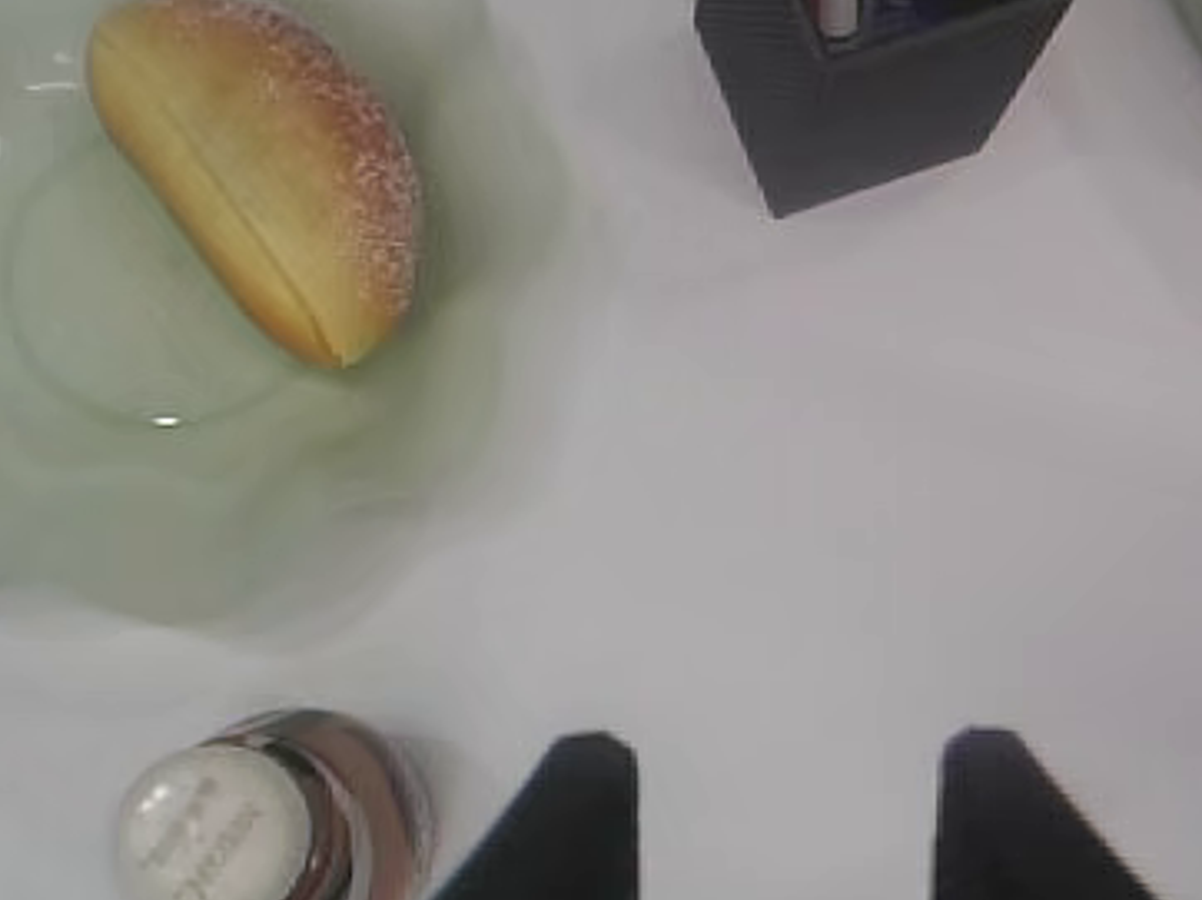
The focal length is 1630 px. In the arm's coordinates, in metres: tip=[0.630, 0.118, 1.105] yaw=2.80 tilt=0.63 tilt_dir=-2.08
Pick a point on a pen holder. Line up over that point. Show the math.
Pen holder: pixel (835, 117)
Where the gripper would land: (624, 837)
Offset right in the picture ~ 0.047 m
Offset up in the picture ~ 0.182 m
Picture right, in the arm's axes = (cos(yaw), sin(yaw)) = (cos(2.80), sin(2.80)) = (-0.942, 0.335)
Picture up, in the arm's axes = (-sin(yaw), cos(yaw)) = (-0.335, -0.942)
Move = offset right * picture right + offset up * picture up = 0.047 * (-0.942, 0.335) + 0.182 * (-0.335, -0.942) = (-0.105, -0.156) m
New position = tip + move = (0.630, 0.118) + (-0.105, -0.156) = (0.525, -0.038) m
Distance to move = sqrt((-0.105)**2 + (-0.156)**2) = 0.188 m
Already lined up (within 0.02 m)? 0.188 >= 0.02, so no
